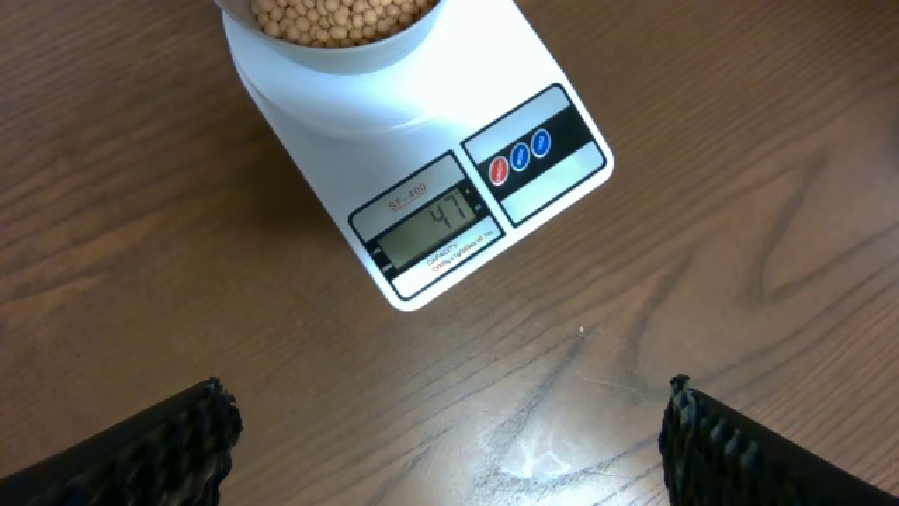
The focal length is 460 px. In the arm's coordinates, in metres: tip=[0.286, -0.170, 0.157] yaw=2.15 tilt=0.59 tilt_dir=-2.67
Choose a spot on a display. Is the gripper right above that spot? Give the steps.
Display: at (430, 231)
Where the gripper would land: (428, 350)
Gap right in the image ≈ -0.001 m
Gap up in the image ≈ 0.065 m
Image right, in the arm's axes = (cos(yaw), sin(yaw)) = (cos(2.15), sin(2.15)) = (-0.547, 0.837)
Image up, in the arm's axes = (-sin(yaw), cos(yaw)) = (-0.837, -0.547)
Move = gap right × image right + gap up × image up = -0.001 × (-0.547, 0.837) + 0.065 × (-0.837, -0.547) = (-0.054, -0.036) m
Target = tip + move = (0.286, -0.170) + (-0.054, -0.036) = (0.232, -0.206) m
Length of the move = √((-0.054)² + (-0.036)²) = 0.065 m
Lined up (within 0.02 m)? 0.065 ≥ 0.02, so no
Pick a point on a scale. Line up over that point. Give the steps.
Scale: at (547, 155)
Where the gripper would land: (428, 350)
Gap right in the image ≈ 0.063 m
Gap up in the image ≈ 0.109 m
Image right, in the arm's axes = (cos(yaw), sin(yaw)) = (cos(2.15), sin(2.15)) = (-0.547, 0.837)
Image up, in the arm's axes = (-sin(yaw), cos(yaw)) = (-0.837, -0.547)
Move = gap right × image right + gap up × image up = 0.063 × (-0.547, 0.837) + 0.109 × (-0.837, -0.547) = (-0.126, -0.007) m
Target = tip + move = (0.286, -0.170) + (-0.126, -0.007) = (0.160, -0.177) m
Length of the move = √((-0.126)² + (-0.007)²) = 0.126 m
Lined up before moving (within 0.02 m)? 0.126 ≥ 0.02, so no
